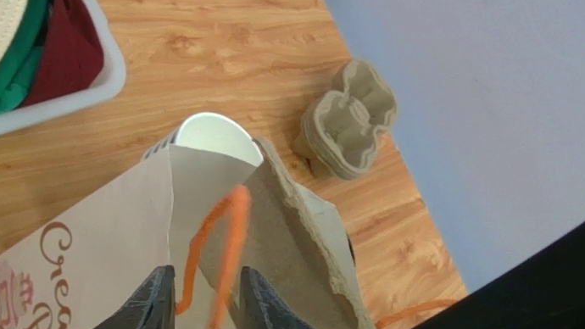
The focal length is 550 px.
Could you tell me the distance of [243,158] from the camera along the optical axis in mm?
449

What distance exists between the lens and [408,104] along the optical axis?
960 mm

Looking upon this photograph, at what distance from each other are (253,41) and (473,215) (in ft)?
1.45

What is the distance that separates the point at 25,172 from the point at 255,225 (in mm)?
355

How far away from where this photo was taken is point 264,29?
0.80 meters

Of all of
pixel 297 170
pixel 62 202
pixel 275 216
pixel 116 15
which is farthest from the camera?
pixel 297 170

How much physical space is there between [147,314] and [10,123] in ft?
0.99

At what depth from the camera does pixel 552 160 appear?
0.84 metres

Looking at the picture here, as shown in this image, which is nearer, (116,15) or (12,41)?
(12,41)

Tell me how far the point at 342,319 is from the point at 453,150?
80.3 cm

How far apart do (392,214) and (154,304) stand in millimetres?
748

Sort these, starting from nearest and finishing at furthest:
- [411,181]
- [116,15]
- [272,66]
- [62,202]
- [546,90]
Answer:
[62,202], [116,15], [272,66], [546,90], [411,181]

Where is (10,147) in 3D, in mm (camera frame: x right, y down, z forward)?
(-245, -16, 451)

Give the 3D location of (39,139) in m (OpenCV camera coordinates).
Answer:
(-0.230, -0.024, 0.475)

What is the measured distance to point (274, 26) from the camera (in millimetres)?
823

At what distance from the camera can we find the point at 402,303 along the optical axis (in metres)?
0.76

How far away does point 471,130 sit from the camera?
2.964ft

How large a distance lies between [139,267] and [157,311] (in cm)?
9.1

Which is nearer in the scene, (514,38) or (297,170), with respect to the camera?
(297,170)

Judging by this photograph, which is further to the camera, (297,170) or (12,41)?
(297,170)

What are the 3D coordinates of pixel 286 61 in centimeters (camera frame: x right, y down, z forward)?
(-1.2, -14.5, 80.7)

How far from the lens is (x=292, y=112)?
76.4 cm

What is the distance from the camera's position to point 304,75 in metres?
0.83
